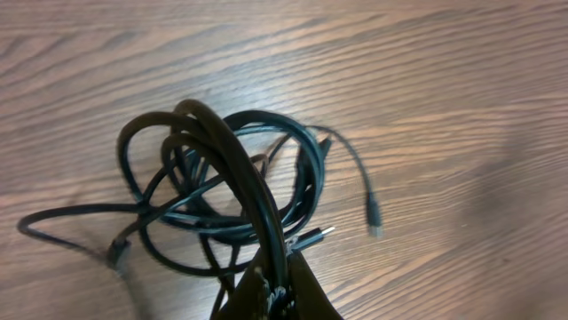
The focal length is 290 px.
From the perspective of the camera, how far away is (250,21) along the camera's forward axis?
0.281m

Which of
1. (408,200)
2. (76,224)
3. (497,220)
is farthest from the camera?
(497,220)

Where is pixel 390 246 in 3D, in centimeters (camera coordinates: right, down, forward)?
(12.1, 9.9, 32.9)

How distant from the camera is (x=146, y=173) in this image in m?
0.262

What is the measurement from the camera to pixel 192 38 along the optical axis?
268 mm

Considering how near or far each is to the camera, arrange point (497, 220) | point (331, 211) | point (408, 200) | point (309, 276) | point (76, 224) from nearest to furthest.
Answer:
point (309, 276)
point (76, 224)
point (331, 211)
point (408, 200)
point (497, 220)

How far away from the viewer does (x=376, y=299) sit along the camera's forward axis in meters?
0.327

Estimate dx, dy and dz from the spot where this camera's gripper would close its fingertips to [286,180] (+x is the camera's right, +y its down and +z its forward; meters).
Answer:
(0.002, -0.014, 0.200)

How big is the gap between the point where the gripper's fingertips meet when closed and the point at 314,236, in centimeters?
21.0

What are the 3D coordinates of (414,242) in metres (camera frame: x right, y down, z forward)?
(0.152, 0.096, 0.337)

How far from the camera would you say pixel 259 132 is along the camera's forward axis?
0.286 m

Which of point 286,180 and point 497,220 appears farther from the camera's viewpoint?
point 497,220

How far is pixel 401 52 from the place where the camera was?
1.063 feet

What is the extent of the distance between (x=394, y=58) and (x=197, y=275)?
1.013ft

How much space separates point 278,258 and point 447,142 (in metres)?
0.334

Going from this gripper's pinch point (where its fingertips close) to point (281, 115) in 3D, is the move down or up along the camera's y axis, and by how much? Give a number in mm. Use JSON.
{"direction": "up", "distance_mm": 79}

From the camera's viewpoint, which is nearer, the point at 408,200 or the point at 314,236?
the point at 314,236

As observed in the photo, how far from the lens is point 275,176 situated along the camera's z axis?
0.292m

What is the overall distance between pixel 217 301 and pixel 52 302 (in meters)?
0.140

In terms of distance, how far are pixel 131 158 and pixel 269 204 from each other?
0.220 m

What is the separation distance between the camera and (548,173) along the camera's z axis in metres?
0.387

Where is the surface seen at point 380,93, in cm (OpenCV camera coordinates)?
(10.6, -7.4, 31.9)

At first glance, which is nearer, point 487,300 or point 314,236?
point 314,236

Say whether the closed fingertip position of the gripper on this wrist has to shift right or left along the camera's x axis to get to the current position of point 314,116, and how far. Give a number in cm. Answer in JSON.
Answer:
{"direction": "right", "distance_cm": 3.2}

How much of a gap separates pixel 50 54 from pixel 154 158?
0.120m

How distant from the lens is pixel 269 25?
285mm

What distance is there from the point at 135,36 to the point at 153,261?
0.205 m
